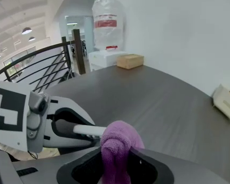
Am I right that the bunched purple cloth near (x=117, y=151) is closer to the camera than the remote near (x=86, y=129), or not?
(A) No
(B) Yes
B
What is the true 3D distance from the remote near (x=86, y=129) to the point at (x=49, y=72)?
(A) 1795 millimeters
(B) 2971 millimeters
B
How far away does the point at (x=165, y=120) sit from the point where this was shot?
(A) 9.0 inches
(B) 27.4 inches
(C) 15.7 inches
A
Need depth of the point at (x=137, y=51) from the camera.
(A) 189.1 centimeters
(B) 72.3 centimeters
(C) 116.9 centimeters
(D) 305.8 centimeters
B
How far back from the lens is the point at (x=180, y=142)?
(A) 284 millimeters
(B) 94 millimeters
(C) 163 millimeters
C
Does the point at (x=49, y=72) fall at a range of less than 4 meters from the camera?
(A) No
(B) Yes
B
